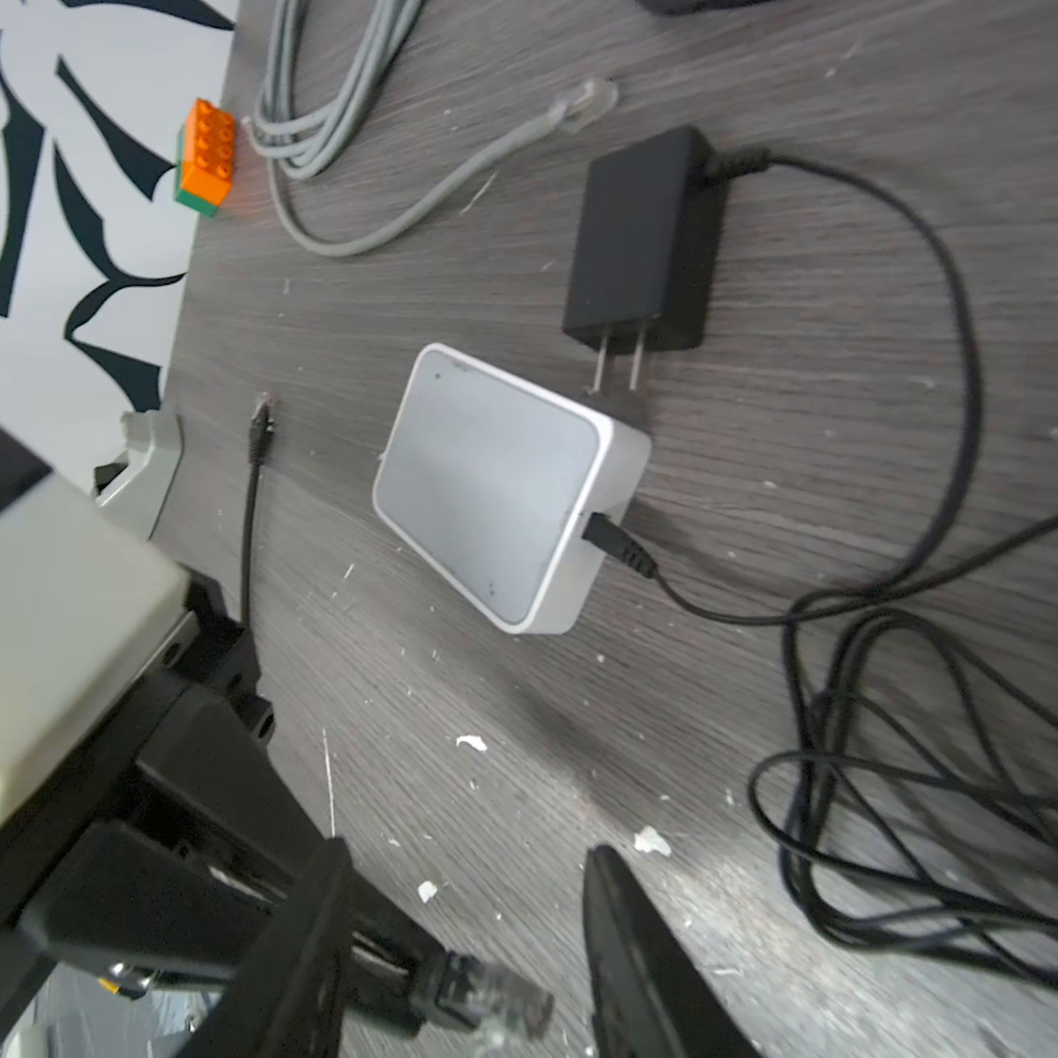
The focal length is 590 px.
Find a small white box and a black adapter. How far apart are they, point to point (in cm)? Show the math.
Small white box: pixel (507, 460), depth: about 19.5 cm
Black adapter: pixel (648, 236), depth: about 16.1 cm
Offset in the image plane: about 6.4 cm
Depth offset = 19.5 - 16.1 = 3.4 cm
Total distance = sqrt(offset in the image plane^2 + depth offset^2) = sqrt(6.4^2 + 3.4^2) = 7.2 cm
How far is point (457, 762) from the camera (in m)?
0.229
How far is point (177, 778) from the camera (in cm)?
12.6
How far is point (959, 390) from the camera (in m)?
0.128
